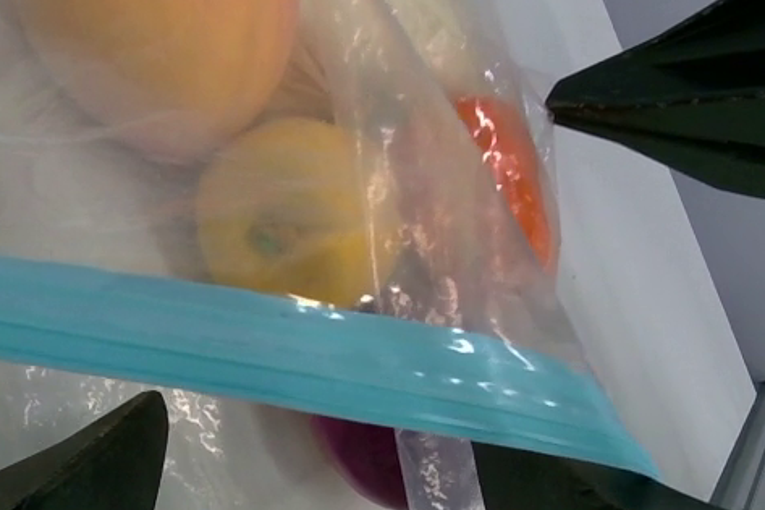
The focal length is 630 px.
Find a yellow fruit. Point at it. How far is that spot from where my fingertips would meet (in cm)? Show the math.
Where the fingertips would meet: pixel (322, 415), depth ≈ 14.9 cm
Yellow fruit: pixel (169, 34), depth ≈ 17.7 cm
Forward = object depth - fingertip depth = 17.7 - 14.9 = 2.8 cm
Right of the fingertips ≈ -4.4 cm
Down from the fingertips ≈ -10.3 cm
Distance = √(forward² + right² + down²) = √(2.8² + (-4.4)² + (-10.3)²) = 11.5 cm
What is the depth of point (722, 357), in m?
0.514
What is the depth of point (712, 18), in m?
0.217
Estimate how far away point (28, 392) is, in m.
0.161
